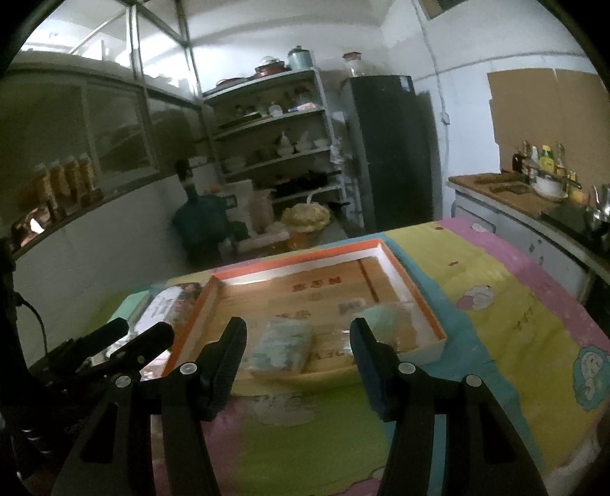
Camera-wise, the floral tissue pack located at [168, 301] or the pale green tissue pack located at [280, 349], which is closer?
the pale green tissue pack
How far into the scene is the orange-rimmed cardboard tray located at [416, 290], counting from the camera? Round it.
24 cm
I want to know how far pixel [219, 220] is from the camera. Round it.
102 cm
Does the gap between the lens and pixel [335, 129] exceed 100 cm? Reply YES or NO.
YES
what depth is pixel [366, 115] at
Round it.
147 cm
Quick one: depth of pixel [291, 215]? Round it.
132 cm
please estimate depth for pixel [158, 231]
Round it.
86 cm
Which is closest to the camera between pixel [144, 199] and pixel [363, 293]?
pixel [363, 293]
